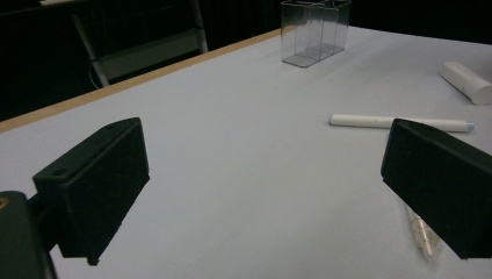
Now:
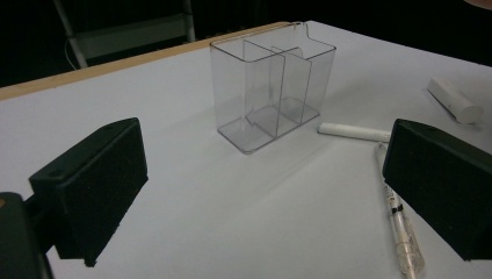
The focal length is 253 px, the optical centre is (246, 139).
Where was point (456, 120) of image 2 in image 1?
[472, 102]
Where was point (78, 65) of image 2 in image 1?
[101, 85]
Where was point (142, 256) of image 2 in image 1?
[172, 243]
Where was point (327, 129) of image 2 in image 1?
[339, 121]
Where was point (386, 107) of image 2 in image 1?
[398, 95]
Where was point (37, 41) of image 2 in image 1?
[65, 67]
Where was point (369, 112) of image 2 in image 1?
[380, 101]
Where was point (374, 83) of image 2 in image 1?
[384, 73]
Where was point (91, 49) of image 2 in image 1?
[112, 70]
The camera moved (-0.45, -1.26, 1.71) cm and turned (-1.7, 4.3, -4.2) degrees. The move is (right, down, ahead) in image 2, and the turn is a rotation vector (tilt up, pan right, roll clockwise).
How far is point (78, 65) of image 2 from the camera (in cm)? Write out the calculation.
In image 1: (101, 85)
Lens distortion: small
Corrected for the turn = (101, 85) rotated by (1.7, -4.3, 4.2) degrees = (78, 63)
Disparity in y = 63 - 65 = -2 px, too small to triangulate
Depth ≈ 156.5 cm
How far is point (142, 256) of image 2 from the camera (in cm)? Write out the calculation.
In image 1: (172, 243)
Lens distortion: small
Corrected for the turn = (172, 243) rotated by (1.7, -4.3, 4.2) degrees = (145, 230)
Disparity in y = 230 - 256 = -26 px
Pixels from centre = 230 - 139 = 91 px
Depth = (focal length · move down - pixels from centre · move ahead) / disparity = (253 · (-1.26) - 91 · 1.71) / (-26) = (-318.78 - 155.61) / (-26) = -474.39 / (-26) = 18.2 cm
